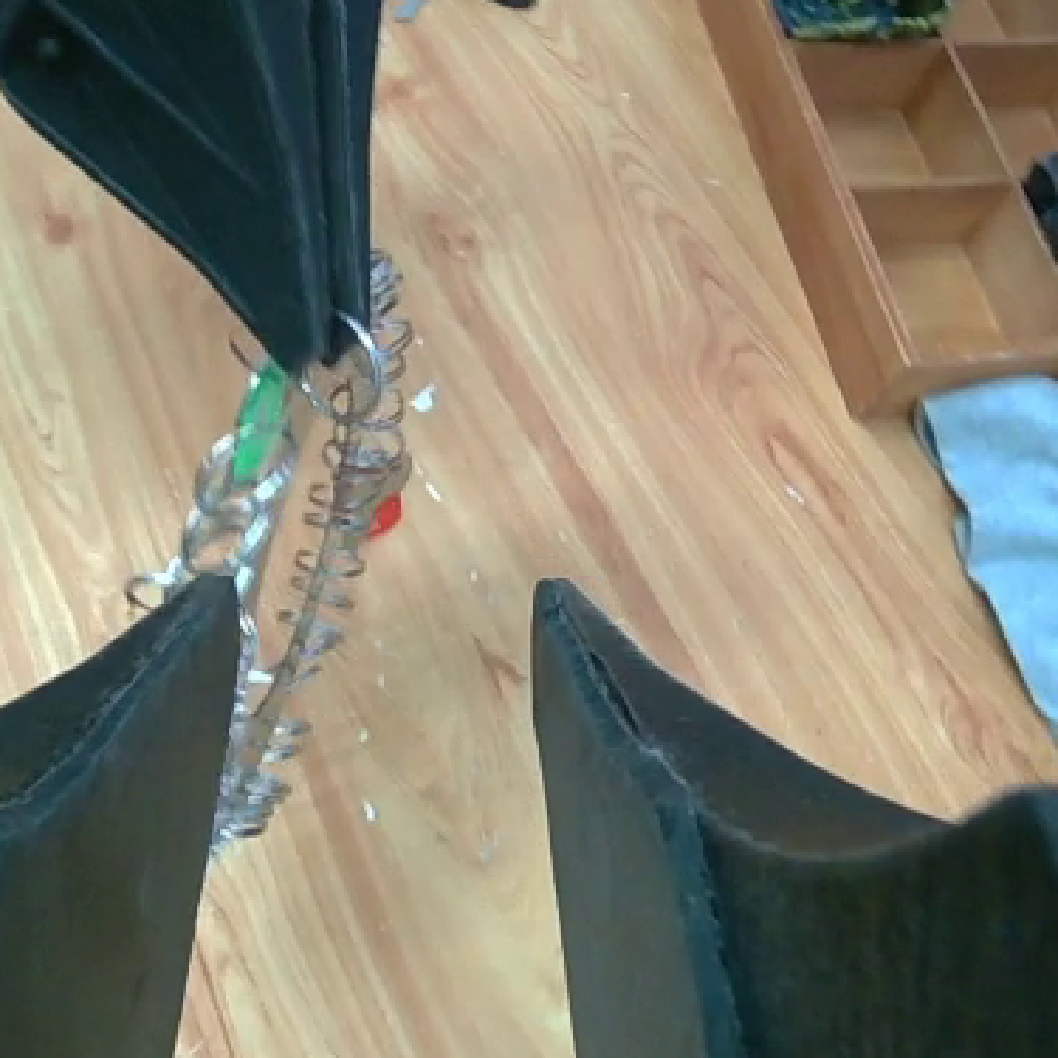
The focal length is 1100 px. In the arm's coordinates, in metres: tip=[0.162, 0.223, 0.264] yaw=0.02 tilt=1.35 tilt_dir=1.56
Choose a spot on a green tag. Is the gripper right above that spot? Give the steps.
Green tag: pixel (263, 404)
Where the gripper would land: (301, 860)
Error right in the picture ≈ -0.019 m
Error up in the picture ≈ 0.055 m
Picture right, in the arm's axes = (cos(yaw), sin(yaw)) = (cos(0.02), sin(0.02)) = (1.000, 0.020)
Picture up, in the arm's axes = (-sin(yaw), cos(yaw)) = (-0.020, 1.000)
Move = error right × picture right + error up × picture up = -0.019 × (1.000, 0.020) + 0.055 × (-0.020, 1.000) = (-0.020, 0.055) m
Goal = tip + move = (0.162, 0.223) + (-0.020, 0.055) = (0.142, 0.278) m
Length of the move = √((-0.020)² + 0.055²) = 0.059 m
Lined up (within 0.02 m)? 0.059 ≥ 0.02, so no
